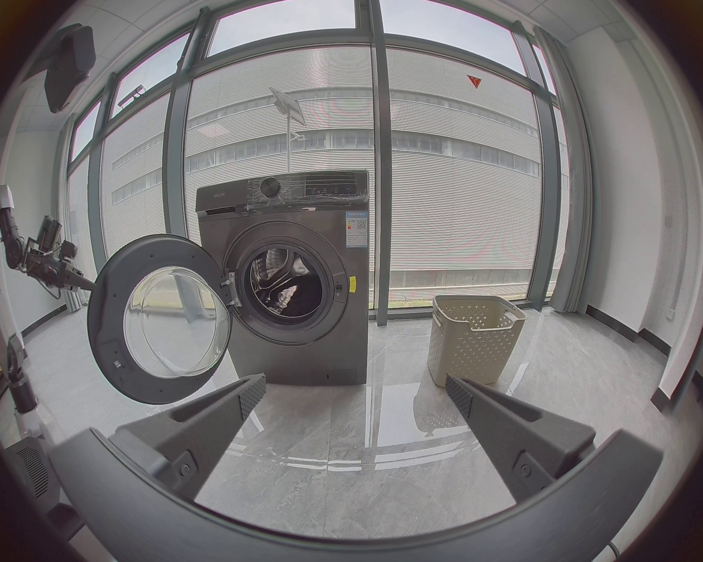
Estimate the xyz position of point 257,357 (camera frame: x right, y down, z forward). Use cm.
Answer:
(-38.7, 31.5, 71.5)

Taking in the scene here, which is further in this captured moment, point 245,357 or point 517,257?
point 517,257

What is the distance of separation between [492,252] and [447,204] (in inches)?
21.60

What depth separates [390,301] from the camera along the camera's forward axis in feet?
4.443

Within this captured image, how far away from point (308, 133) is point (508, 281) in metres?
1.883

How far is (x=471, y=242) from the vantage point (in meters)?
1.233

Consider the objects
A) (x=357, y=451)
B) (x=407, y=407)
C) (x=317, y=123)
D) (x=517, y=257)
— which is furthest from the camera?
(x=517, y=257)

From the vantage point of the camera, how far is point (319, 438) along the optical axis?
1.783ft

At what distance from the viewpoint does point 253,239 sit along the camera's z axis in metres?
0.574

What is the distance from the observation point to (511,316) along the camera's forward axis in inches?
27.76

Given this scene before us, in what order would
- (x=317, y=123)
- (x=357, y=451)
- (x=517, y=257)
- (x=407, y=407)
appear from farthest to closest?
(x=517, y=257) > (x=317, y=123) > (x=407, y=407) > (x=357, y=451)

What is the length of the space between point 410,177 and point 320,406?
51.45 inches

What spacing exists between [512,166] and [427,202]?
823mm

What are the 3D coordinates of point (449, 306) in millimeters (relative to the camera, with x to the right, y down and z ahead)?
(468, 124, 855)

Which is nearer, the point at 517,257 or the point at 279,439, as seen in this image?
the point at 279,439

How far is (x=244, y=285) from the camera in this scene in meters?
0.621

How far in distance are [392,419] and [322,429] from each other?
259mm

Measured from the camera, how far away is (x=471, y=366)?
2.221ft

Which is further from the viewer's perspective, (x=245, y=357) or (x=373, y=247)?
(x=373, y=247)

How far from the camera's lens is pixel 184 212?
111.0 centimetres

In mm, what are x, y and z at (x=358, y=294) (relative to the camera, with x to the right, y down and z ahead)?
(25, 45, 637)

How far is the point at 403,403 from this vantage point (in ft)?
2.232

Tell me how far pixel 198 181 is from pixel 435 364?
6.091 ft
